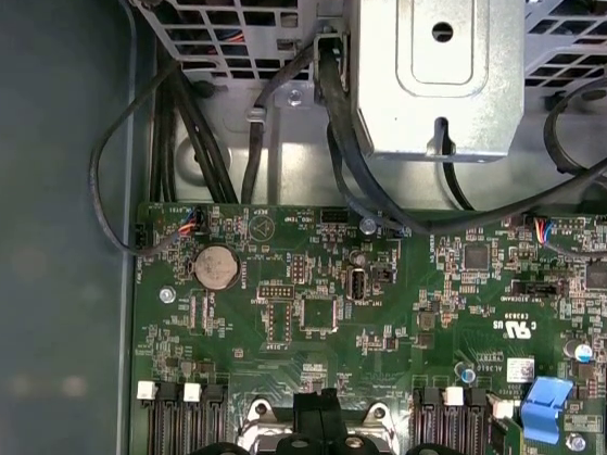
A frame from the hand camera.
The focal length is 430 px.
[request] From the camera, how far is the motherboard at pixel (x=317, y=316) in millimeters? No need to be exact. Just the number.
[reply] 204
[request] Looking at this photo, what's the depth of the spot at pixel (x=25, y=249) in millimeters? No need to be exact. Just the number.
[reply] 126
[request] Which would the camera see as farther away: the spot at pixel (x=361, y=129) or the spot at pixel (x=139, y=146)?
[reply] spot at pixel (x=139, y=146)
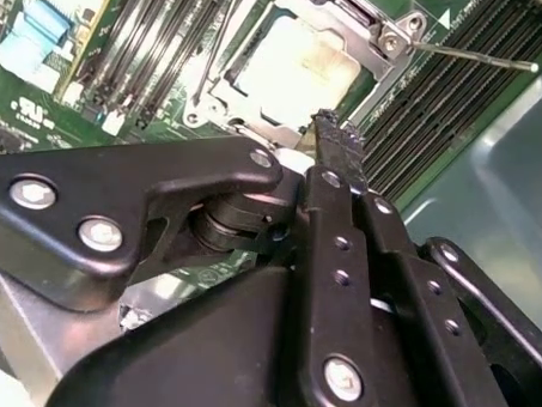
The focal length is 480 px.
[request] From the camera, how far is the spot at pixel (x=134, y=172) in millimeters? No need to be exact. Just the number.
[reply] 87
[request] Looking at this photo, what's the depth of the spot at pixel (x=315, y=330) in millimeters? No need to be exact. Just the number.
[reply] 69
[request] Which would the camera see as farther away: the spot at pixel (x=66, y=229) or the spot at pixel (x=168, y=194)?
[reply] spot at pixel (x=168, y=194)
